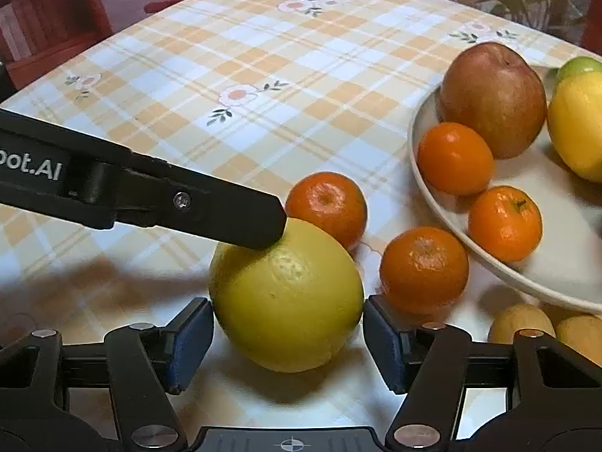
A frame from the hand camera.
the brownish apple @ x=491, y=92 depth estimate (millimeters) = 208
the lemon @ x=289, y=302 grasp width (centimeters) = 4.5
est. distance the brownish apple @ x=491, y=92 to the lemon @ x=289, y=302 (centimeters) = 15.9
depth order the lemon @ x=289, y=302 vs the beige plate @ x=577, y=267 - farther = beige plate
